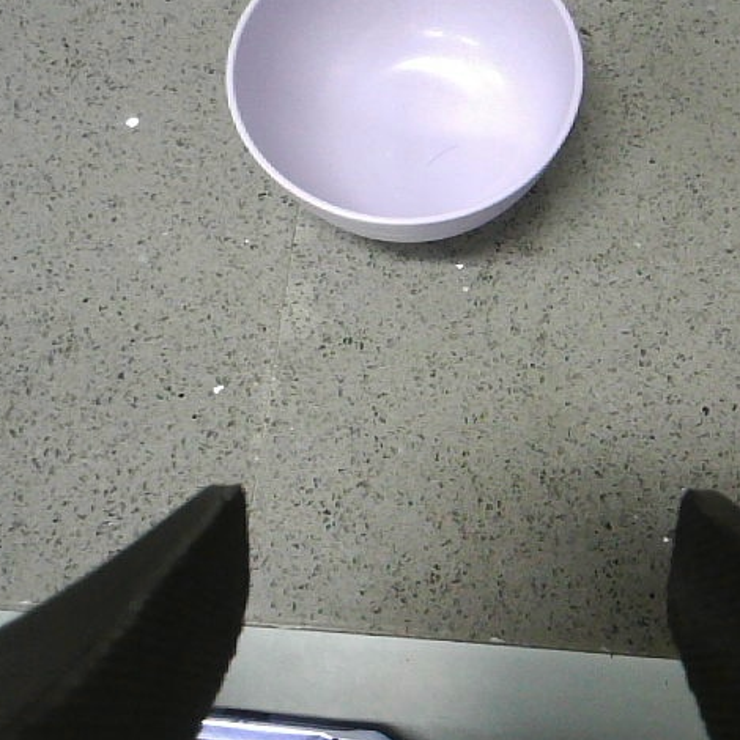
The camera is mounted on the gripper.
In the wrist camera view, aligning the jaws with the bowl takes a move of 2.1 centimetres left and 4.4 centimetres up.
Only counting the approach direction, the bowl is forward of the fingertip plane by 25.6 centimetres.
